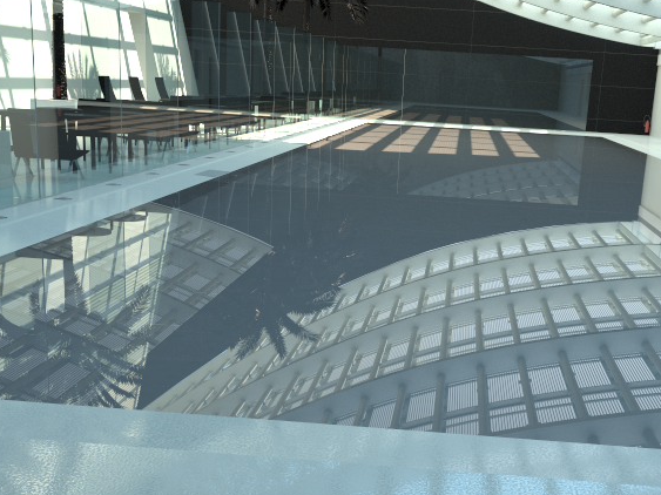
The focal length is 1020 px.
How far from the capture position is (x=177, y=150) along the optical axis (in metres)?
17.2

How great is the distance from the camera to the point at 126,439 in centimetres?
425

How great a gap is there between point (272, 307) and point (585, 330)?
6.88 ft

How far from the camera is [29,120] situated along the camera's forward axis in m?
11.4

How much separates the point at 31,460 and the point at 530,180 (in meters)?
15.0

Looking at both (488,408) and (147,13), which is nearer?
(488,408)

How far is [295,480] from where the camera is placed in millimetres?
3800

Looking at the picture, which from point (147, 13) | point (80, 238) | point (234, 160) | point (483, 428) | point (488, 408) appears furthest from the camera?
point (234, 160)

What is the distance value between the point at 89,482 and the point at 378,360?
91.7 inches

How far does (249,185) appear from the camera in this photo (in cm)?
1467

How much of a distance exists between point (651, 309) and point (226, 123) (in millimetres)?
14059

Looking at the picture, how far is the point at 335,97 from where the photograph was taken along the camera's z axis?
122 ft

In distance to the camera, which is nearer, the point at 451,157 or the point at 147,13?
the point at 147,13

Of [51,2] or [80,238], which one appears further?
[51,2]

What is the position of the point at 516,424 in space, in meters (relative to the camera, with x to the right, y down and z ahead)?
(0.87, 0.82, 4.70)

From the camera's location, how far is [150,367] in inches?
213

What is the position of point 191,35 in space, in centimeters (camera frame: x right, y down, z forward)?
(-226, -344, 1781)

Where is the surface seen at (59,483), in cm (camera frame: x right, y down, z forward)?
(-98, 86, 370)

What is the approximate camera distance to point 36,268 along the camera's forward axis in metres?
7.99

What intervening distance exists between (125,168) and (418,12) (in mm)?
28361

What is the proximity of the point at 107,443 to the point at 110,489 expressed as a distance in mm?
536

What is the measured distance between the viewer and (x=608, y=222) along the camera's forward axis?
1261cm

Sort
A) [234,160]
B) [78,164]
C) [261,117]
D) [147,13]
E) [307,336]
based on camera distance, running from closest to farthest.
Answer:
[307,336], [78,164], [147,13], [234,160], [261,117]
